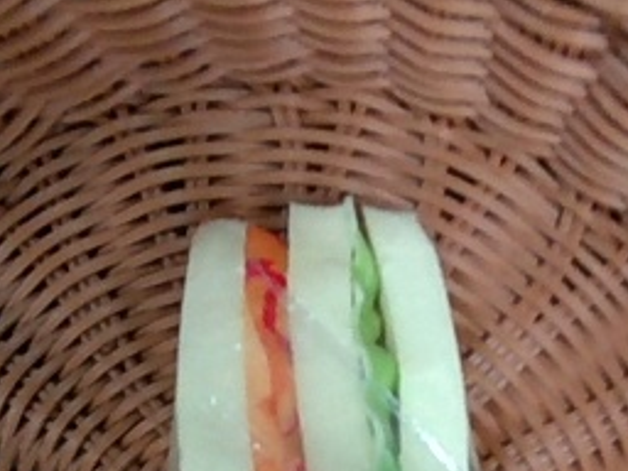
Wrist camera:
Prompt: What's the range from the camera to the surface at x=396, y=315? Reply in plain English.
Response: Along the camera's viewing axis, the surface at x=396, y=315 is 6.3 inches out.

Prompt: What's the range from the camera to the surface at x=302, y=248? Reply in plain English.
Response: Along the camera's viewing axis, the surface at x=302, y=248 is 6.5 inches out.

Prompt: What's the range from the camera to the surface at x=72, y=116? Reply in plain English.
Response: Along the camera's viewing axis, the surface at x=72, y=116 is 7.9 inches out.

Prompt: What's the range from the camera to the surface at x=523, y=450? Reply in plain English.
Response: Along the camera's viewing axis, the surface at x=523, y=450 is 7.9 inches out.

